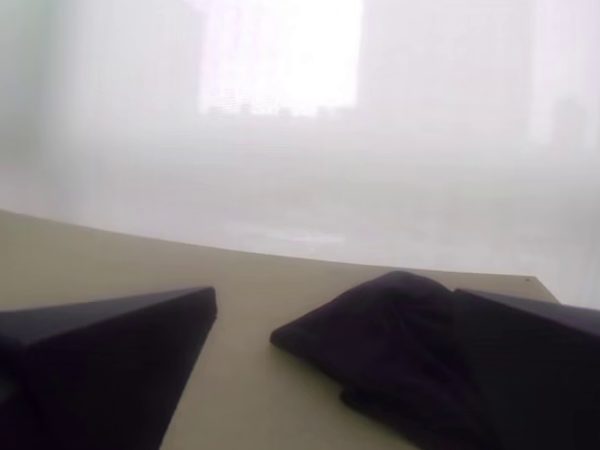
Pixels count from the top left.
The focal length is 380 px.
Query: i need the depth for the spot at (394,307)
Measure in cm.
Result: 35.4
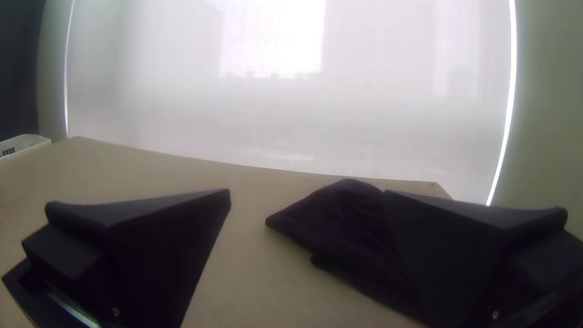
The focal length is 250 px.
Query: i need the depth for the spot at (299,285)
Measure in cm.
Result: 25.0
